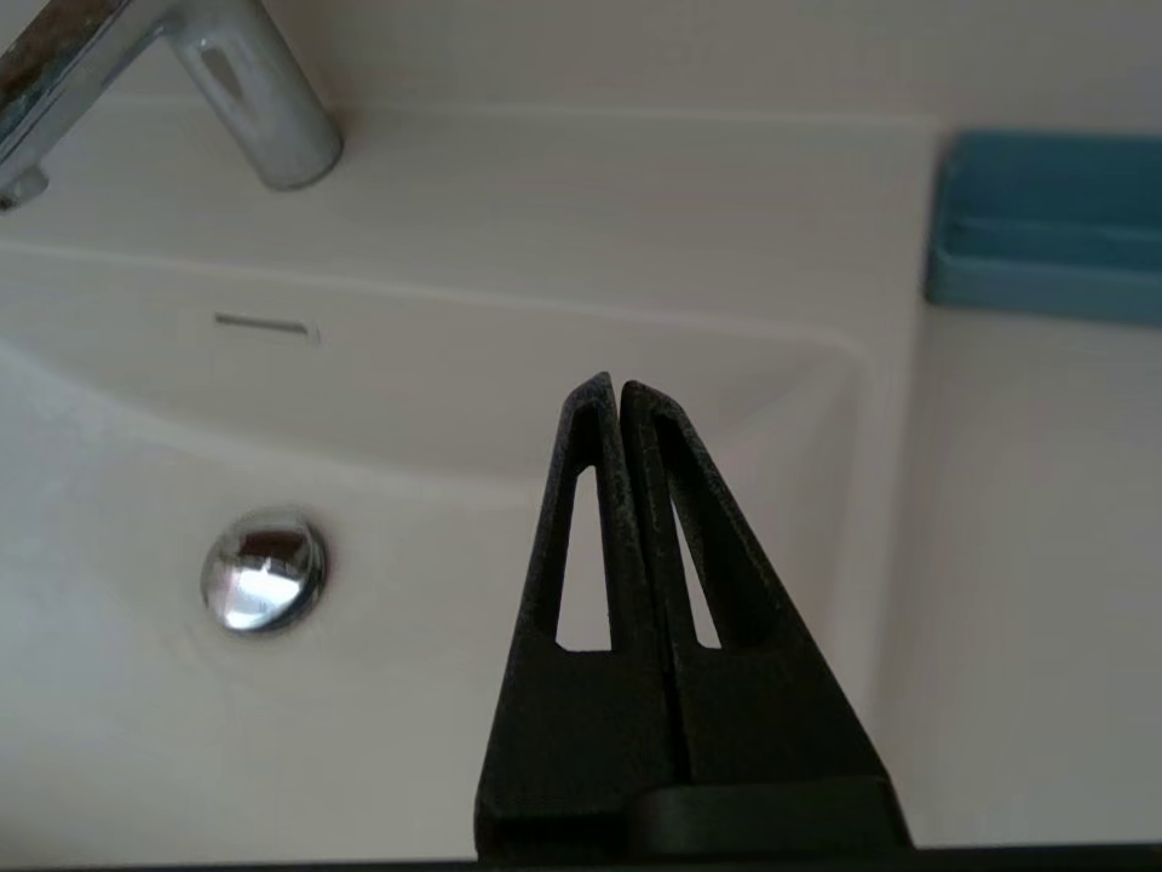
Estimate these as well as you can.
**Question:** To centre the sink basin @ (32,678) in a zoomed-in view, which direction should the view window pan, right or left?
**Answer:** Left

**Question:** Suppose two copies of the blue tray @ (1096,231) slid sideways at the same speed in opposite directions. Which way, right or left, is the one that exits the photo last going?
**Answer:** Left

